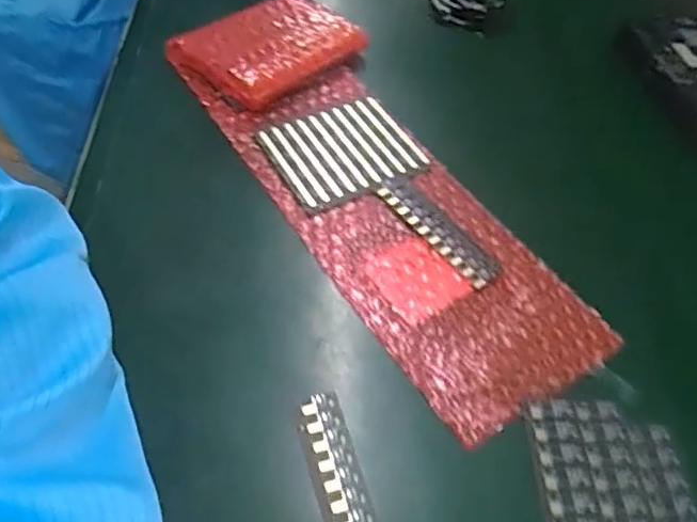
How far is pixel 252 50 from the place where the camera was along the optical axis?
0.461 meters

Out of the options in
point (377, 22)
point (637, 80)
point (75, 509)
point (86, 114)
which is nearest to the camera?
point (75, 509)

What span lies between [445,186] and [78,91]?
0.479 metres

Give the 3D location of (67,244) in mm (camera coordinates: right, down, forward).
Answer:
(-141, -8, 302)

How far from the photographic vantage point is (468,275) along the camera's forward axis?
0.372 meters

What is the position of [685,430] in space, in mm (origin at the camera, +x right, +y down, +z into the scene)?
(214, 108, 400)

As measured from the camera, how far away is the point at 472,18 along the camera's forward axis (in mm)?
544

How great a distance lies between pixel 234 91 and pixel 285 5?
11.0 centimetres

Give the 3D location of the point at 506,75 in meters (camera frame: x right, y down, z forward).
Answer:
(0.139, -0.164, 0.551)

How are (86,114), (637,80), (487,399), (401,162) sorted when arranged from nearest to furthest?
(487,399) → (401,162) → (637,80) → (86,114)

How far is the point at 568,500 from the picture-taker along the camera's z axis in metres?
0.300

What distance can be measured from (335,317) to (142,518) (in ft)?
0.499

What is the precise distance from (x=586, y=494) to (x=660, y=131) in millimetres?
350

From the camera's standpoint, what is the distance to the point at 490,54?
0.543m

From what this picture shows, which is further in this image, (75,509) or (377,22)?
(377,22)

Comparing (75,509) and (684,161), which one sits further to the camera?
(684,161)

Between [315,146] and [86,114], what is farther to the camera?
[86,114]

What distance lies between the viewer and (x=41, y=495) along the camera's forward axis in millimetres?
220

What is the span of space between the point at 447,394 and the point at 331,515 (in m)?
0.087

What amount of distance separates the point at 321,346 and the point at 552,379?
0.126 metres

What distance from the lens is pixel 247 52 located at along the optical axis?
45.7cm

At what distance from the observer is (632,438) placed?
321mm

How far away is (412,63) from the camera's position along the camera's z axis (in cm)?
59.1
